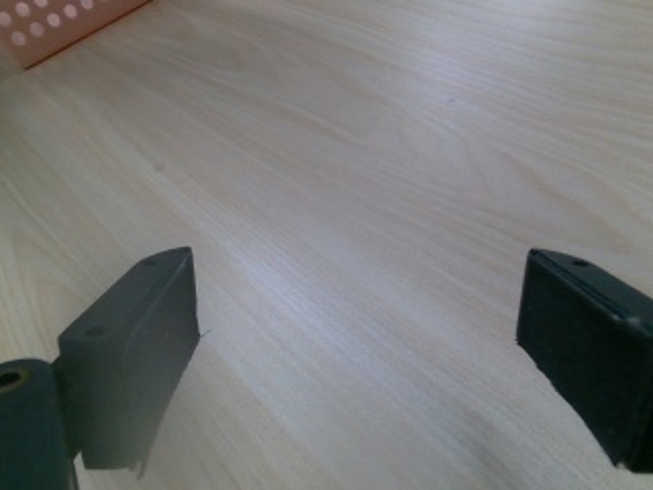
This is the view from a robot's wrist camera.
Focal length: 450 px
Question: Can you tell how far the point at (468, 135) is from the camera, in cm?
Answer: 21.6

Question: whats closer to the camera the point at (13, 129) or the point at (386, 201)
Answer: point at (386, 201)

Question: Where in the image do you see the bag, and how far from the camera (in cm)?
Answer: not in this picture

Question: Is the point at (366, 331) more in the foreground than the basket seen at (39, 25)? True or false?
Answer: true

